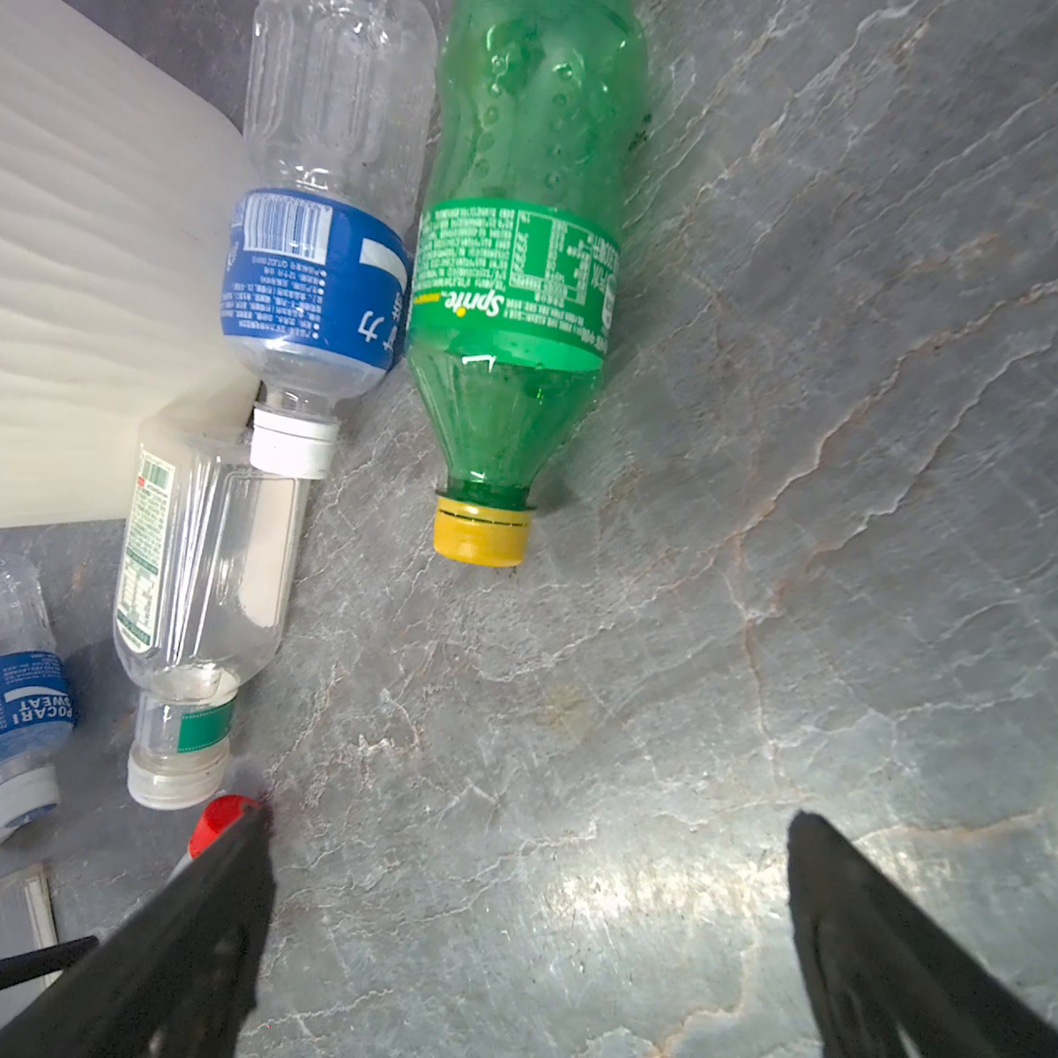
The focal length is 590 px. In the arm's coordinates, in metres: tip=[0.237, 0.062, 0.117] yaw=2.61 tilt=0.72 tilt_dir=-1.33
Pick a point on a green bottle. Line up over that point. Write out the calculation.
Green bottle: pixel (545, 63)
Where the gripper would land: (701, 688)
Error right in the picture: about -0.025 m
Error up in the picture: about 0.163 m
Picture right, in the arm's axes = (cos(yaw), sin(yaw)) = (cos(2.61), sin(2.61)) = (-0.862, 0.507)
Picture up, in the arm's axes = (-sin(yaw), cos(yaw)) = (-0.507, -0.862)
Move = error right * picture right + error up * picture up = -0.025 * (-0.862, 0.507) + 0.163 * (-0.507, -0.862) = (-0.061, -0.153) m
Target = tip + move = (0.237, 0.062) + (-0.061, -0.153) = (0.176, -0.091) m
Distance to move = sqrt((-0.061)^2 + (-0.153)^2) = 0.165 m
Already lined up (within 0.02 m)? 0.165 >= 0.02, so no
